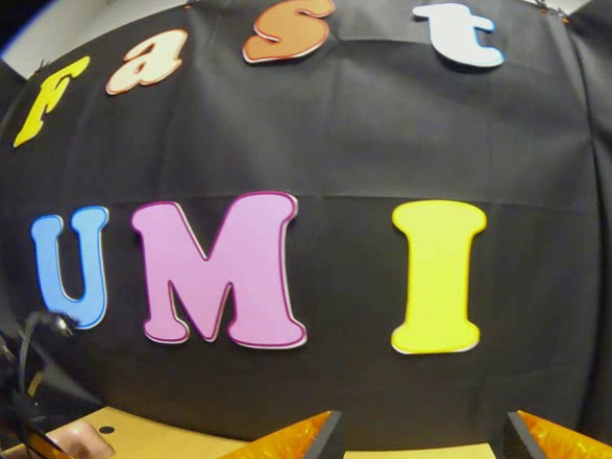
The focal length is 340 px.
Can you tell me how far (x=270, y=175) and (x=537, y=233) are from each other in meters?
0.514

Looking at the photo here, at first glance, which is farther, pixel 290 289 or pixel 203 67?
pixel 203 67

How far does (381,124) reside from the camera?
0.584 m

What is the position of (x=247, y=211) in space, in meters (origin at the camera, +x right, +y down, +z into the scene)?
(-0.107, -0.038, 0.600)

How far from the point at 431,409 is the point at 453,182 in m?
0.500

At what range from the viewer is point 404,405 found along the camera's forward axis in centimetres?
53.6

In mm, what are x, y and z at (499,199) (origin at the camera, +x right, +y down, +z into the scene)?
(347, -71, 534)

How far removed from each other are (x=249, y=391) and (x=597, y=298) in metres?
0.760

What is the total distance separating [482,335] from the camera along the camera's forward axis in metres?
0.515

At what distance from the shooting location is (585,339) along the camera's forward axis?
1.547ft

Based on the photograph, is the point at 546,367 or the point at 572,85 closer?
the point at 546,367

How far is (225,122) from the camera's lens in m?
0.635

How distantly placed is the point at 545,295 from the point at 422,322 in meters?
0.256

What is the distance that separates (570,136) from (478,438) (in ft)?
2.591

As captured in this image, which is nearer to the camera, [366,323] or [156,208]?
[366,323]

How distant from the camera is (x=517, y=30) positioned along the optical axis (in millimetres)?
593

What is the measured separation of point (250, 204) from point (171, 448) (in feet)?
2.172

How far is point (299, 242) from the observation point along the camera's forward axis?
58.0cm

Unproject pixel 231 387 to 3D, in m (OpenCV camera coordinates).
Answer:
(-0.174, 0.345, 0.602)

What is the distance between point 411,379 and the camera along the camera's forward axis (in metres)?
0.533

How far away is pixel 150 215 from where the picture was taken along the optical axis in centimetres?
63.7
